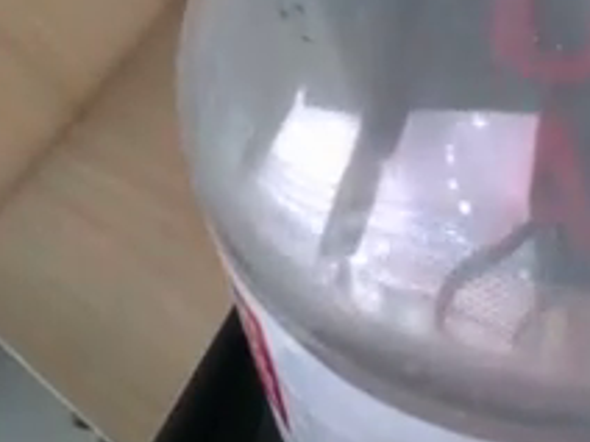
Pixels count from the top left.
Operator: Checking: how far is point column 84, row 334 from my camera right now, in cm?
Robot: Close to 60.6 centimeters.
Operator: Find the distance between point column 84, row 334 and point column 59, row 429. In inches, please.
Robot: Estimated: 39.2 inches.
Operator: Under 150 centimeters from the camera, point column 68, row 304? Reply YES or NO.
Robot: YES
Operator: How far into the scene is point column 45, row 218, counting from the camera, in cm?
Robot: 71.3 centimeters, roughly.
